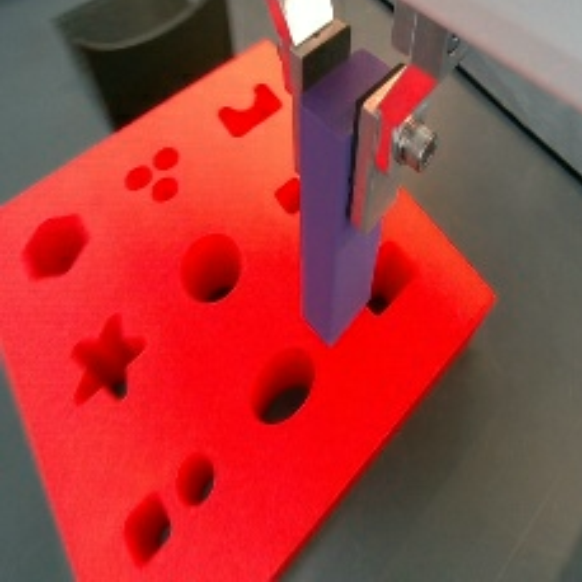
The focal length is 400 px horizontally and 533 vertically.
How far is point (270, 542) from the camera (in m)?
0.18
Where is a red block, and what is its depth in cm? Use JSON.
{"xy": [184, 418], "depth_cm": 19.8}
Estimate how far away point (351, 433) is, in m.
0.20
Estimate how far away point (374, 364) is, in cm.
21.2
